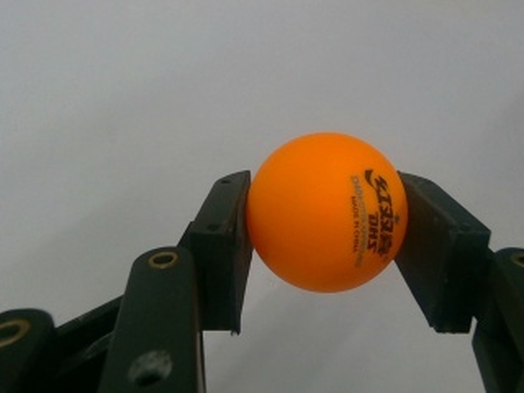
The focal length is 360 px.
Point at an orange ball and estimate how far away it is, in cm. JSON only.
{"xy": [326, 203], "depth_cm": 8.2}
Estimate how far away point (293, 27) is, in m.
0.259
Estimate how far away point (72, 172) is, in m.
0.183
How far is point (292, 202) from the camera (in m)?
0.084
